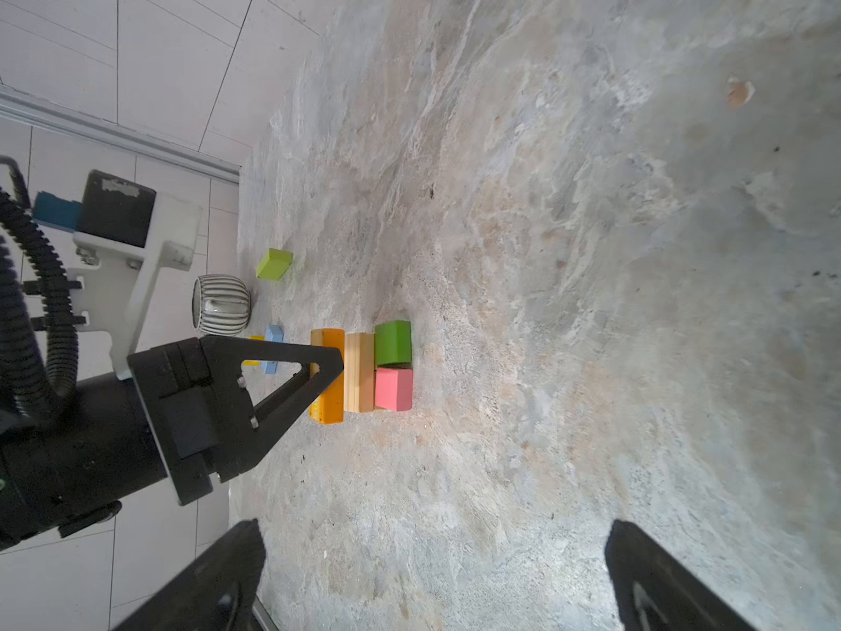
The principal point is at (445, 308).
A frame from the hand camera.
What are the components, in centimeters, of the vector that starts at the fingertips and ends at the wood block tower? Use camera axes x right, y down, z forward. -5.5, -2.7, 18.9
